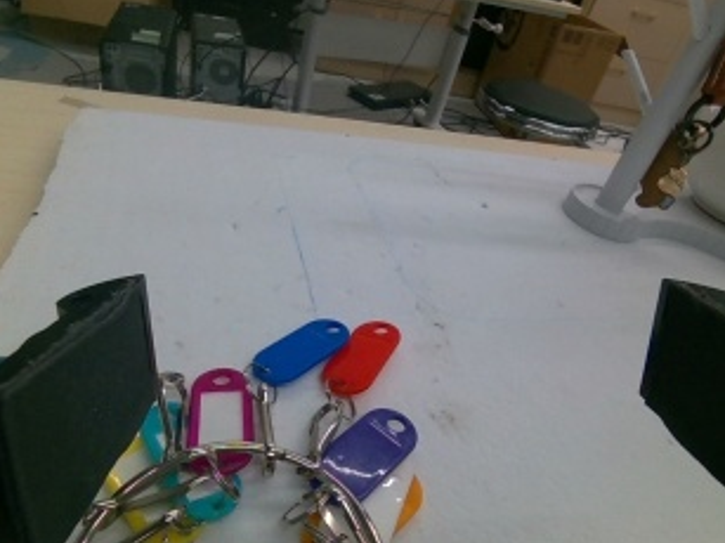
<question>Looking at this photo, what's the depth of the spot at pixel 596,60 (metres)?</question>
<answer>Close to 2.230 m.</answer>
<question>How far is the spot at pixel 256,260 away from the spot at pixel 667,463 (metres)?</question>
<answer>Looks like 0.205 m.</answer>
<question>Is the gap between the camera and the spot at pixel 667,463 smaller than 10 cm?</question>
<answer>No</answer>
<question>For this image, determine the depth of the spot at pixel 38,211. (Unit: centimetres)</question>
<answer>I'd estimate 24.9 cm.</answer>
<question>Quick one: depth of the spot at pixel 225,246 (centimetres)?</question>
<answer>Roughly 26.2 cm from the viewpoint.</answer>
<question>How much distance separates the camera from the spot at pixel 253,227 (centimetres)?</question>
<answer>Maybe 28.0 cm.</answer>
